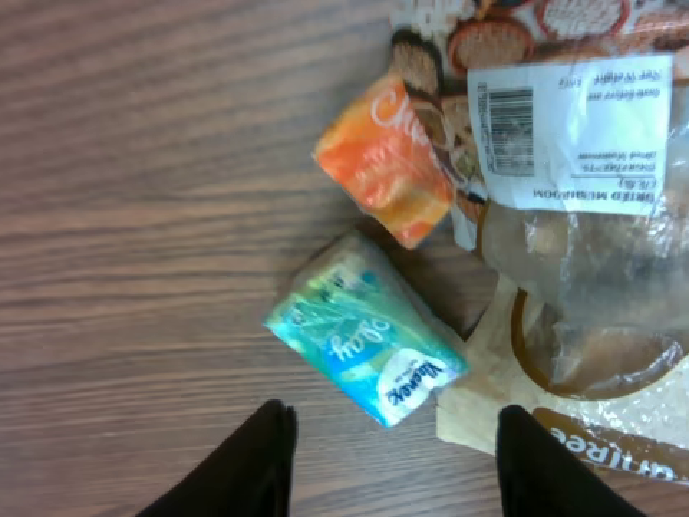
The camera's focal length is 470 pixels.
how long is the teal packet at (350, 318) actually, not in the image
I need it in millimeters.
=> 75 millimeters
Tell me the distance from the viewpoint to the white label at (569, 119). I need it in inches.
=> 5 inches
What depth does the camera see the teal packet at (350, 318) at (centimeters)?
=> 18 centimeters
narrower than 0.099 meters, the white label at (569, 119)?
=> Yes
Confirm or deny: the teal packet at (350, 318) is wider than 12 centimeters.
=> No
